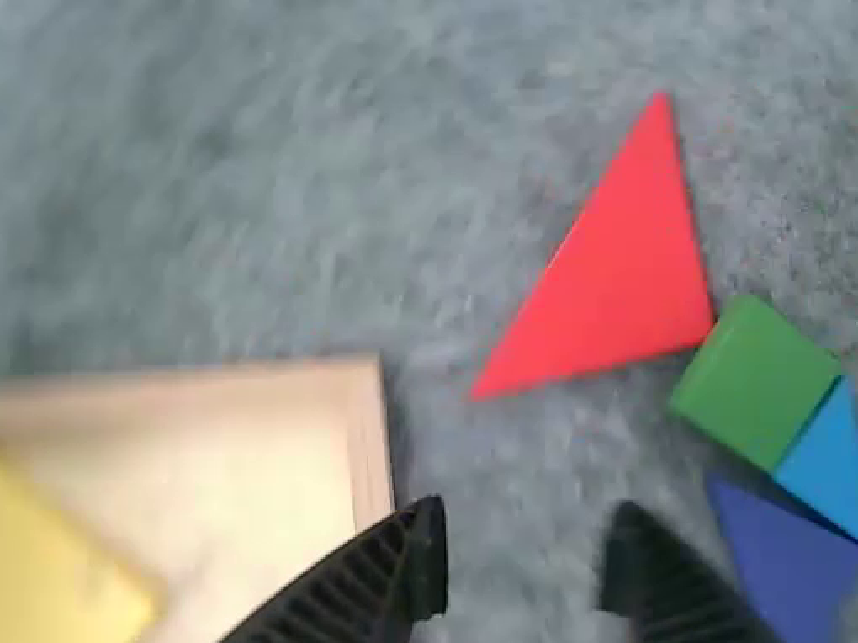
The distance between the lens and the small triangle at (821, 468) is 0.205 m.
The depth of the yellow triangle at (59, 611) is 0.199 m.
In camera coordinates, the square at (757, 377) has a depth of 0.204 m.
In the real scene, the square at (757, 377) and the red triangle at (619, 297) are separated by 0.043 m, point to point.
